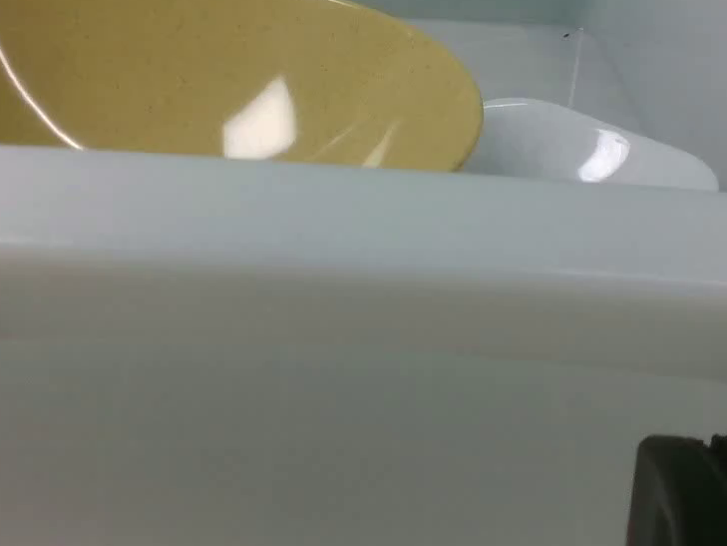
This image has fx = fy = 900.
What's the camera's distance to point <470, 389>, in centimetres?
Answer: Roughly 15.7 cm.
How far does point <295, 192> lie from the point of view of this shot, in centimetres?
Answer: It's 13.3 cm away.
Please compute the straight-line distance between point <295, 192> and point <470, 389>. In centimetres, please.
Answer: My estimate is 5.0 cm.
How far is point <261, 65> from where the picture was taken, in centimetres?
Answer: I'd say 36.4 cm.
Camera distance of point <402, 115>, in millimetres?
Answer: Depth: 338 mm.
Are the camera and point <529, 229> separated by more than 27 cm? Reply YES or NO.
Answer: NO.
